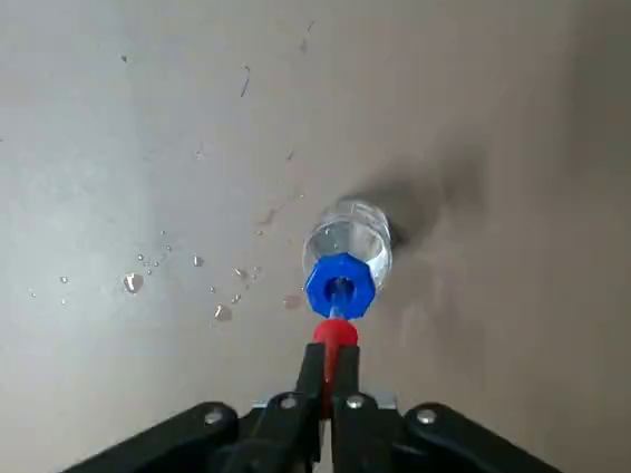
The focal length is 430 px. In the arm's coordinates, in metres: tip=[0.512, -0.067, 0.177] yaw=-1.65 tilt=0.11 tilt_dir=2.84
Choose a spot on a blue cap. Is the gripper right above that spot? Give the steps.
Blue cap: at (337, 286)
Going straight down, the gripper lands at: (345, 288)
Error right in the image ≈ -0.004 m
Error up in the image ≈ 0.000 m
Image right, in the arm's axes = (cos(yaw), sin(yaw)) = (cos(-1.65), sin(-1.65)) = (-0.079, -0.997)
Image up, in the arm's axes = (-sin(yaw), cos(yaw)) = (0.997, -0.079)
Move = error right · image right + error up · image up = -0.004 · (-0.079, -0.997) + 0.000 · (0.997, -0.079) = (0.000, 0.004) m
Target = tip + move = (0.512, -0.067) + (0.000, 0.004) = (0.512, -0.063) m
Distance to move = √(0.000² + 0.004²) = 0.004 m
Lined up (within 0.02 m)? 0.004 < 0.02, so yes
